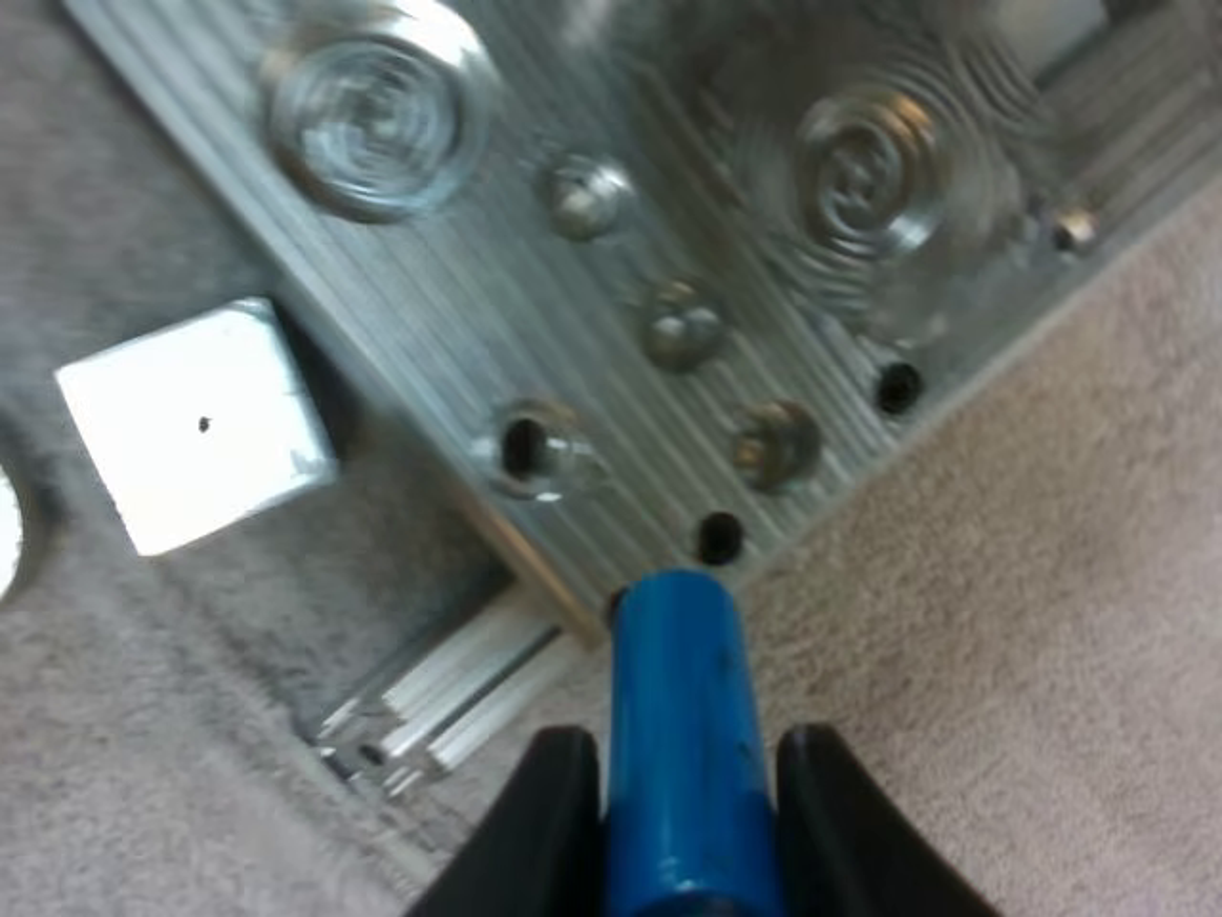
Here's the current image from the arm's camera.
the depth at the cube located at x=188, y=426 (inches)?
~9.0 in
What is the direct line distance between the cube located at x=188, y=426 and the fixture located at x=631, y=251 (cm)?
~9.3 cm
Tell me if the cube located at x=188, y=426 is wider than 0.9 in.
Yes
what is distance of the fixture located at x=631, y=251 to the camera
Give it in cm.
~21.5 cm
